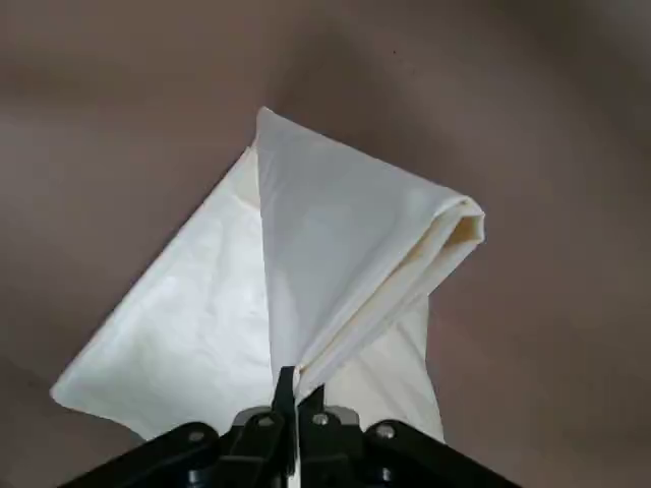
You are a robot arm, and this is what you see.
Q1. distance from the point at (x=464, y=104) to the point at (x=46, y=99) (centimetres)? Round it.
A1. 44

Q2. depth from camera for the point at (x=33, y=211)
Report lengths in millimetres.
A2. 427

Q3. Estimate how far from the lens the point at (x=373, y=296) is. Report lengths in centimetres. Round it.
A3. 13

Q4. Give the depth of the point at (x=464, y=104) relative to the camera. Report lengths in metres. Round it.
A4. 0.42

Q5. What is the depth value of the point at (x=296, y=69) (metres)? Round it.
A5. 0.40

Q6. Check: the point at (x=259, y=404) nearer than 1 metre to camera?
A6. yes

